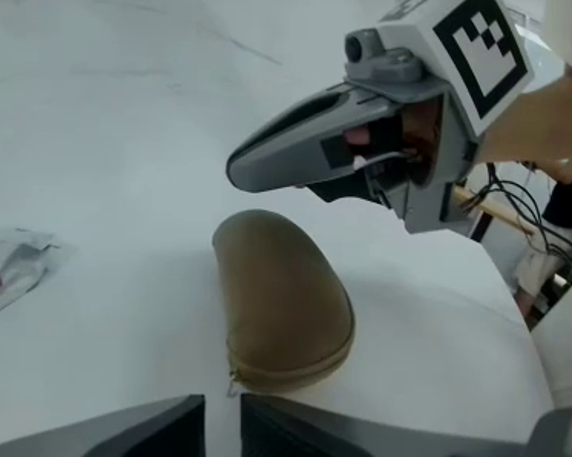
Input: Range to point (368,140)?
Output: approximately 14.2 cm
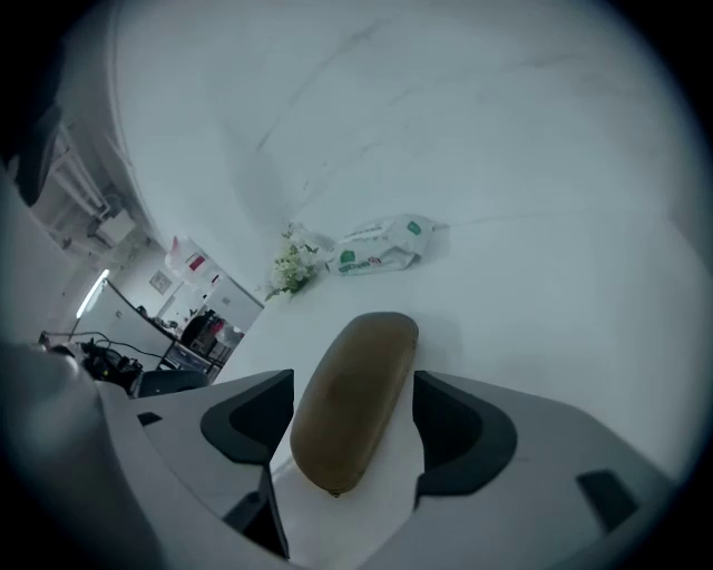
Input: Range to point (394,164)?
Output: approximately 22.0 cm
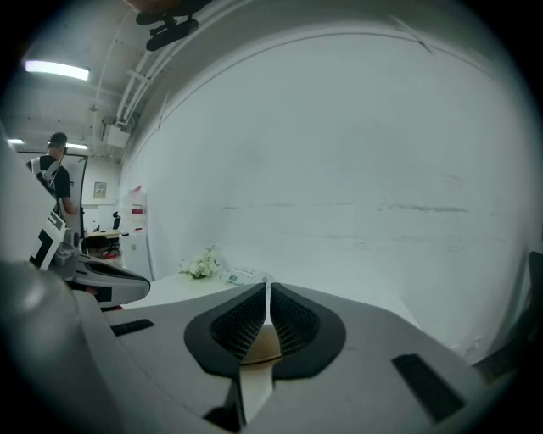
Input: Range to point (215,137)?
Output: approximately 59.1 cm
